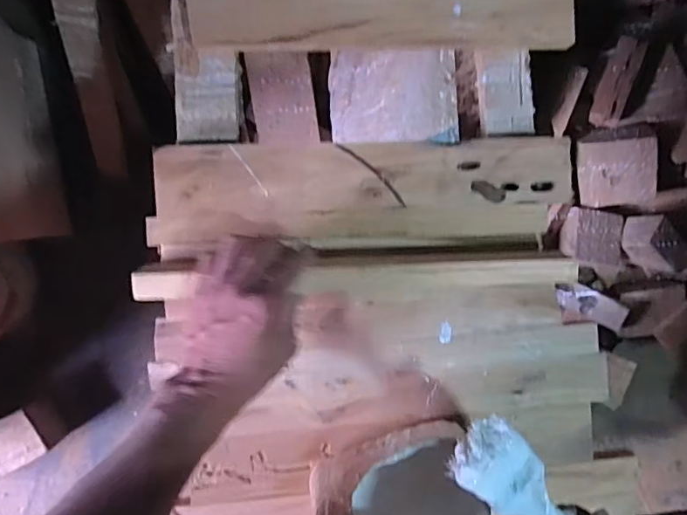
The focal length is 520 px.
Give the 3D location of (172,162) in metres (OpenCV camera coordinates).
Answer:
(-0.159, -0.089, 0.496)

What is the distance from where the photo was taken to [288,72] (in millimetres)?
1047

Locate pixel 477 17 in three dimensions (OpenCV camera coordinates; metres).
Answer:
(0.133, -0.239, 0.517)

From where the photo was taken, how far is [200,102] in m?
0.53

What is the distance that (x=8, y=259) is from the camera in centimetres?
101.3

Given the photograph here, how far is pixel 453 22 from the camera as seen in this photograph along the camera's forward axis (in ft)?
1.70

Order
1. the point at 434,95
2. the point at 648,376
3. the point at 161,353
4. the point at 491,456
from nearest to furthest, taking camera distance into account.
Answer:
1. the point at 491,456
2. the point at 161,353
3. the point at 434,95
4. the point at 648,376

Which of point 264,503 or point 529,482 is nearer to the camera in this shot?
point 529,482

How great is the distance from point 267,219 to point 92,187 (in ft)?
2.61

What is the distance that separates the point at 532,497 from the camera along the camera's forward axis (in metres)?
0.33

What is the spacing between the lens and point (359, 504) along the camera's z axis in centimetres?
51.6

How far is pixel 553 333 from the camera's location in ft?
1.77

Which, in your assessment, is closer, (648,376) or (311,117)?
(311,117)

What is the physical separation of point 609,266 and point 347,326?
3.090 feet

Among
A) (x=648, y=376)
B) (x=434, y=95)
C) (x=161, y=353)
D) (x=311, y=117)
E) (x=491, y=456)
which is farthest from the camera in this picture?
(x=648, y=376)

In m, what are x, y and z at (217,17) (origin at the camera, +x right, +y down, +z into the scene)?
(-0.120, -0.231, 0.509)

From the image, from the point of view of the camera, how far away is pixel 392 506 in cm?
50.4

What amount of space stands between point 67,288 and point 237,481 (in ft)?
2.81

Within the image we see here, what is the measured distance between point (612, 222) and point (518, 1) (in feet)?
2.72

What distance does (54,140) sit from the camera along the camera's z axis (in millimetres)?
1146

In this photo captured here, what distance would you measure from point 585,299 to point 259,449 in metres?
0.95

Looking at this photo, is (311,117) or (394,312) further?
(311,117)

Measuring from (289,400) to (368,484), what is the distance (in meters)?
0.12
